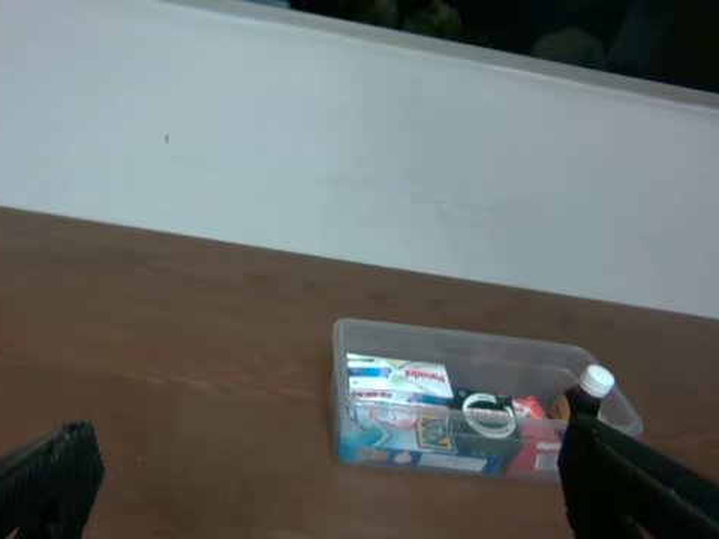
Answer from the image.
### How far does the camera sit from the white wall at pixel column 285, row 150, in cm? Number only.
75.3

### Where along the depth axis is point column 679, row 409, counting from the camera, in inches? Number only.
27.9

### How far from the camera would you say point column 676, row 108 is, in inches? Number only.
30.3

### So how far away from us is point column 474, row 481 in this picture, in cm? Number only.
52.4

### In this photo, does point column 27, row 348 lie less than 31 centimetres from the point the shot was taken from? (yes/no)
No

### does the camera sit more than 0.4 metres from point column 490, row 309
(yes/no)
Yes

